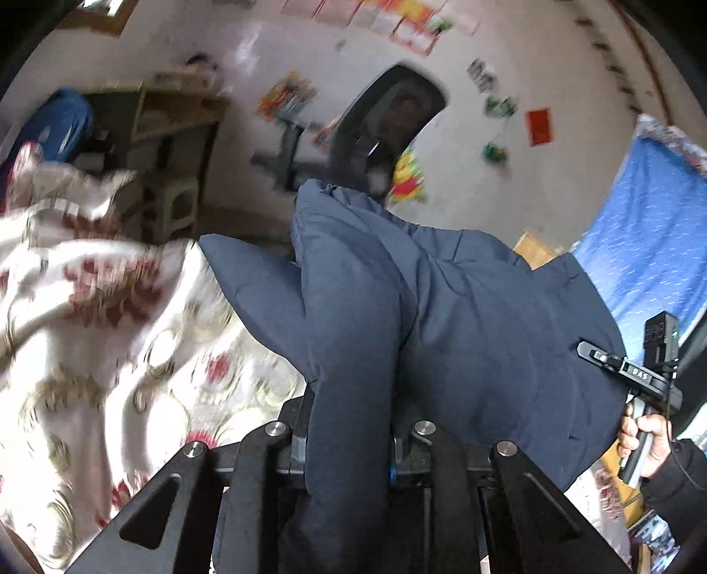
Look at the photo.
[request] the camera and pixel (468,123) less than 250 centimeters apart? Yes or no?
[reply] yes
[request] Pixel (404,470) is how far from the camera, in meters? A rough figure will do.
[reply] It's roughly 0.07 meters from the lens.
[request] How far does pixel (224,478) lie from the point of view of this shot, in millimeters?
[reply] It's roughly 66 millimeters from the lens.
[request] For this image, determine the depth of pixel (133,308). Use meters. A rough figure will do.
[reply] 0.24 meters.
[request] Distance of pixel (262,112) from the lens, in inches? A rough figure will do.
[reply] Somewhere near 49 inches.
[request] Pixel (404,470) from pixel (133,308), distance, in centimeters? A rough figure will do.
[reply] Best guess: 31 centimeters.
